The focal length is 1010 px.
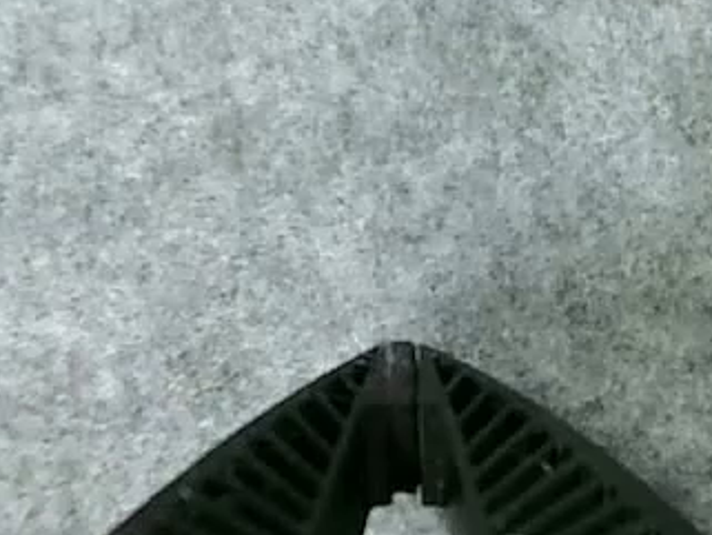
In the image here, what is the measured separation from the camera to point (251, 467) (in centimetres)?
10.4

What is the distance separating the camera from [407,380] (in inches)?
4.76

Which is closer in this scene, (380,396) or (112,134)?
(380,396)

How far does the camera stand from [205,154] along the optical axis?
143 mm

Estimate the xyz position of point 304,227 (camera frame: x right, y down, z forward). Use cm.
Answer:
(-0.7, -0.5, 13.9)

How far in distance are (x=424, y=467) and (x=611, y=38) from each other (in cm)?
6.1

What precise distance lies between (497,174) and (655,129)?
0.02 meters

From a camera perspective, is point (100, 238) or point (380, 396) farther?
point (100, 238)

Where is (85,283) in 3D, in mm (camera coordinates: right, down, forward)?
(-38, 2, 146)

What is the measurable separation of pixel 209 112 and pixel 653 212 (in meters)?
0.06

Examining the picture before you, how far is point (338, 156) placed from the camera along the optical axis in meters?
0.14

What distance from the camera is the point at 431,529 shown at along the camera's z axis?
0.435 ft

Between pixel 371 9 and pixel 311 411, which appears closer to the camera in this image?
pixel 311 411

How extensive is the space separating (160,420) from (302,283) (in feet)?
0.09

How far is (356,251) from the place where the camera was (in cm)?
13.7

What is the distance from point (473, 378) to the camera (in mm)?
115

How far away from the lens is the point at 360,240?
0.450 ft

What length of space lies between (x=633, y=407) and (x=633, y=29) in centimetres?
4.9

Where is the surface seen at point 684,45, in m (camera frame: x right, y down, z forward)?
(0.043, -0.029, 0.128)

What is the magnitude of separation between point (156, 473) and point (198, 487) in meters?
0.04

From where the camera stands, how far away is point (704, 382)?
0.412 ft
